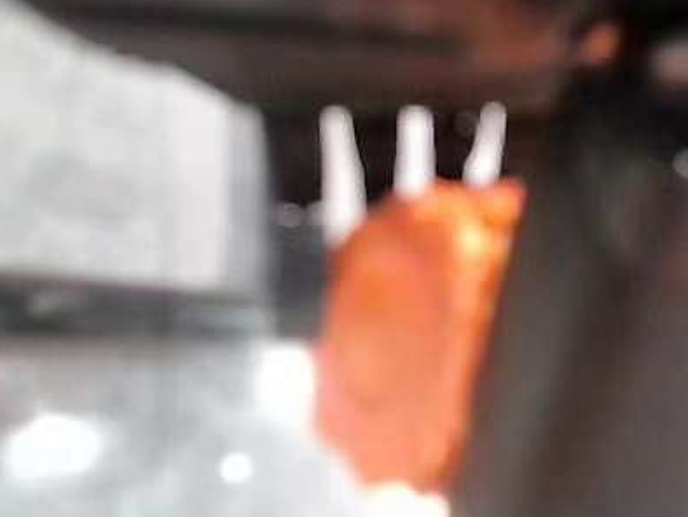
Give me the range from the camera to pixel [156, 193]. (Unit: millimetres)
Maybe 642 millimetres.
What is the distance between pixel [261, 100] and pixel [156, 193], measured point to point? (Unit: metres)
Around 0.607 metres.
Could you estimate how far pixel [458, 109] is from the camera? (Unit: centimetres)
About 7.0 centimetres.
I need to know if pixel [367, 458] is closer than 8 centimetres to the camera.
Nope.
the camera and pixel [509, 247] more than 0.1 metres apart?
Nope.
